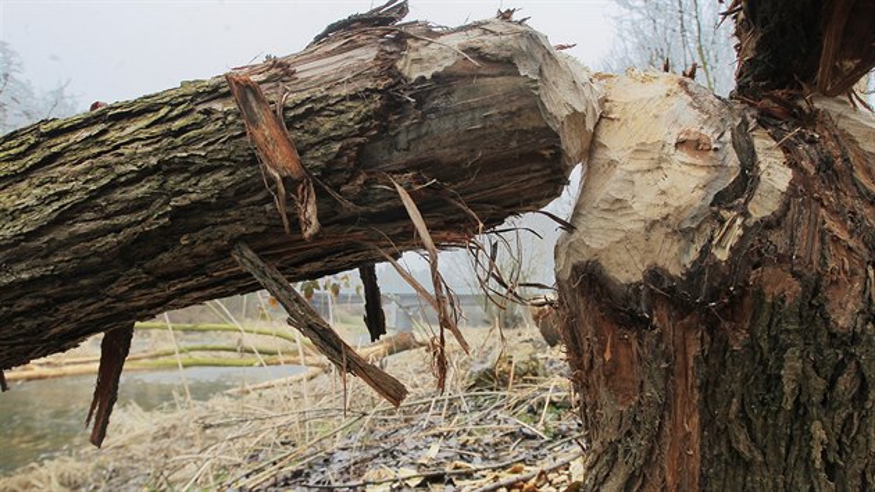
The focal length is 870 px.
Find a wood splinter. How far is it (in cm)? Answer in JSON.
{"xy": [318, 327], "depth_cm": 121.5}
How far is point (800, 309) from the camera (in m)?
1.16
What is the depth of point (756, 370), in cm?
117.2
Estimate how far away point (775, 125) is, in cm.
129.4
